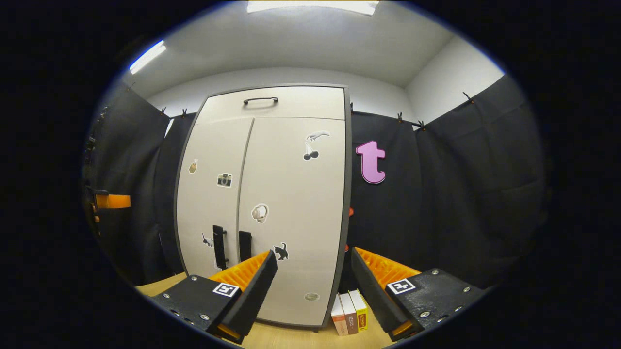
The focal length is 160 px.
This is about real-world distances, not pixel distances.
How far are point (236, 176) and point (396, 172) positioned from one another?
33.87 inches

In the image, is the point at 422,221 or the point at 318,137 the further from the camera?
the point at 422,221

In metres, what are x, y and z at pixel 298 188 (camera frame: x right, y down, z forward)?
(-0.030, 0.026, 0.364)

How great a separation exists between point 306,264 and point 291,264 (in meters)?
0.037

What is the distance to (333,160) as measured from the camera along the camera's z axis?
1.248 ft

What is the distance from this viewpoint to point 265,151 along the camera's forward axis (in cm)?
38.2

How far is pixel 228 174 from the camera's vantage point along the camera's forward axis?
1.208 ft

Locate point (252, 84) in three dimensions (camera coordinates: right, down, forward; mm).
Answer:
(-854, -1558, 1722)

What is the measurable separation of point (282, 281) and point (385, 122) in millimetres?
1151

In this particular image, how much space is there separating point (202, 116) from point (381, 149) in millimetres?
958

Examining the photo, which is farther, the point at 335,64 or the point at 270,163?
the point at 335,64

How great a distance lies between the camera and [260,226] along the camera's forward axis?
0.343 meters

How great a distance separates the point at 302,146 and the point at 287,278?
394mm

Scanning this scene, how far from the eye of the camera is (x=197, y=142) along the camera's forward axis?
39.9cm

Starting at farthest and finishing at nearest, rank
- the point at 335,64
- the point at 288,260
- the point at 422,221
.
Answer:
the point at 335,64
the point at 422,221
the point at 288,260

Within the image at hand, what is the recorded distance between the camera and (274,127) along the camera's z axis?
0.400 metres

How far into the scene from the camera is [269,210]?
1.154ft

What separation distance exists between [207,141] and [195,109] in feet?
6.402

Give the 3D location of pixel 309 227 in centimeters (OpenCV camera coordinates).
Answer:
(-0.2, 12.9, 34.6)

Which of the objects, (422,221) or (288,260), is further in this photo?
(422,221)

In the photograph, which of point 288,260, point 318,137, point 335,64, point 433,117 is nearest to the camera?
point 288,260

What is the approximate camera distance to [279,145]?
1.268ft

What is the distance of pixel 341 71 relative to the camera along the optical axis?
1766 millimetres
